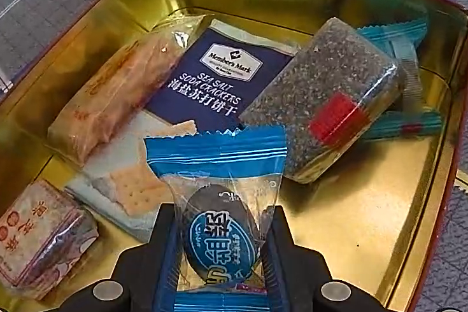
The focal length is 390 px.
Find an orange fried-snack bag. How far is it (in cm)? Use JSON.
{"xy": [116, 97], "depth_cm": 17.1}
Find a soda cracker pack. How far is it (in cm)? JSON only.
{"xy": [218, 78], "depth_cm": 18.3}
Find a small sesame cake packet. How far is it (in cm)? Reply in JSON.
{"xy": [39, 244], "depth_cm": 14.2}
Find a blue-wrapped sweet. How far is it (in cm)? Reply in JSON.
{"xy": [221, 231], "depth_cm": 10.5}
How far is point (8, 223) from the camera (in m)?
0.149
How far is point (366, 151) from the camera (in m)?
0.166
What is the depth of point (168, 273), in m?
0.088
